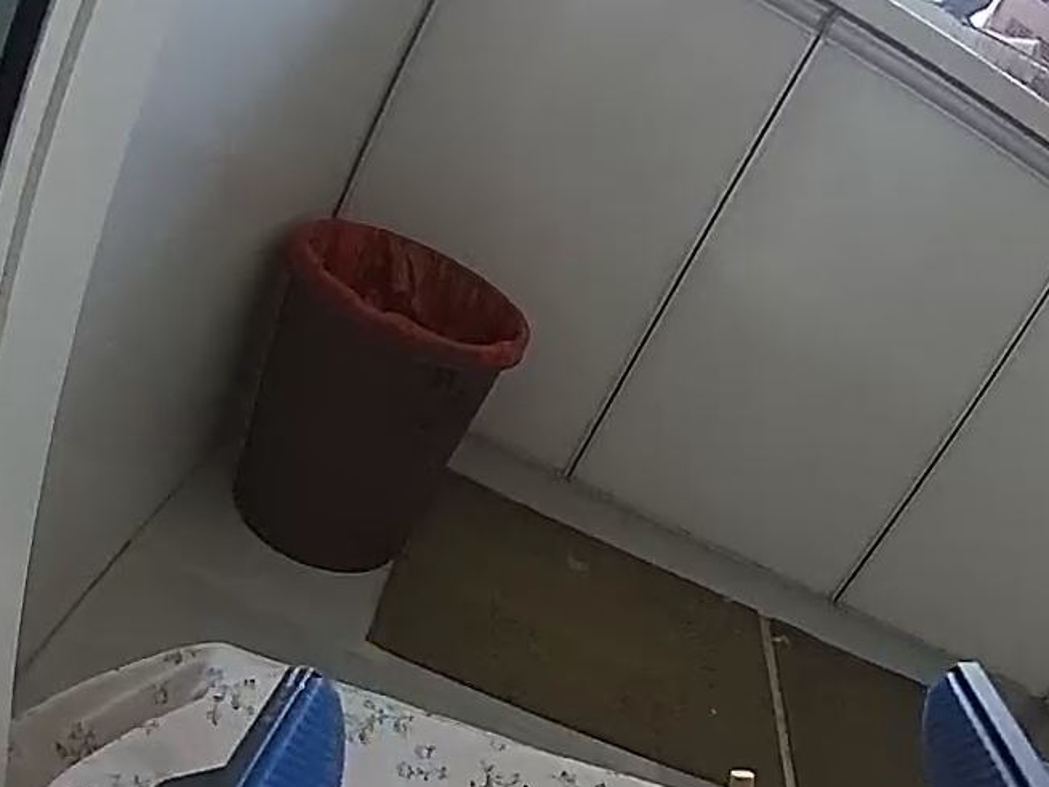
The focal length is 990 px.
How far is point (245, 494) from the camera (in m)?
1.000
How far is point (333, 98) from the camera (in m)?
0.863
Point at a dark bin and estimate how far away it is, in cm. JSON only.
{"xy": [388, 350], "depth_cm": 87.5}
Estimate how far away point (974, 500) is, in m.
1.263
